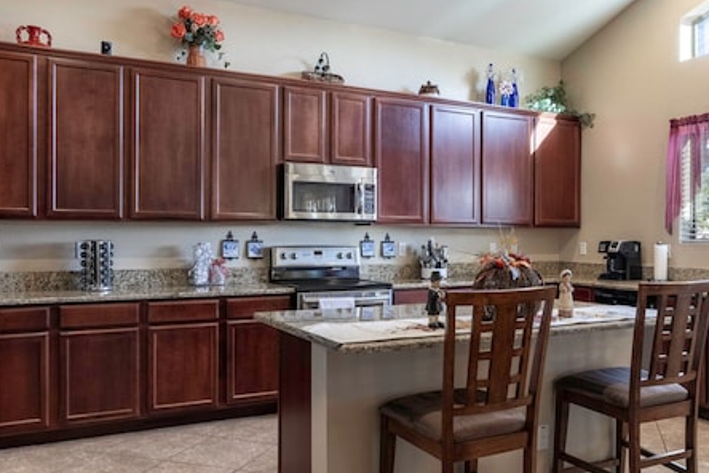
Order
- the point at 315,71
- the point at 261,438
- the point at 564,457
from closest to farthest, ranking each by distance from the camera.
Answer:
the point at 564,457 → the point at 261,438 → the point at 315,71

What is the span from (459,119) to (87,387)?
3.52 m

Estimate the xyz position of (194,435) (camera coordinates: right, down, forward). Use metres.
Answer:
(-1.01, 1.27, 4.02)

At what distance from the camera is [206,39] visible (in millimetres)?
4567

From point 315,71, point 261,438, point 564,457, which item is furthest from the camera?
point 315,71

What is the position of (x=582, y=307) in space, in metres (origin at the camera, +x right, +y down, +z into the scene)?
(1.18, 0.37, 3.06)

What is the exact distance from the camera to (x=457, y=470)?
2544 mm

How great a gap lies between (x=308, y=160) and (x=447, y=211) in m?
1.33

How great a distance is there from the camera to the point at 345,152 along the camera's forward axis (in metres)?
4.89

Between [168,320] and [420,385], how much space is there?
221cm

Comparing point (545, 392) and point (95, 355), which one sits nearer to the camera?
point (545, 392)

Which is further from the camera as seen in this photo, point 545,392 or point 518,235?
point 518,235

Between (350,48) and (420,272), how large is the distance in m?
2.06

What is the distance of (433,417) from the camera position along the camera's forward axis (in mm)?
2155

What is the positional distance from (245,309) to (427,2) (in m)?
2.88

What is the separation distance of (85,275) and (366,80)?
106 inches

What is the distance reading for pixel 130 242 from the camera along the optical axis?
460 centimetres

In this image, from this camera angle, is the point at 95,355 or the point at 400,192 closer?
the point at 95,355

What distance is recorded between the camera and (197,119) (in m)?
4.45

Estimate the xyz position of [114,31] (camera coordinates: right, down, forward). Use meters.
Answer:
(-1.72, -1.48, 4.53)

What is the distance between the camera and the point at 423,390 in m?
2.52

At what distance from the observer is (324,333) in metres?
2.35

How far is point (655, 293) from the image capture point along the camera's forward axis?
2.29 metres
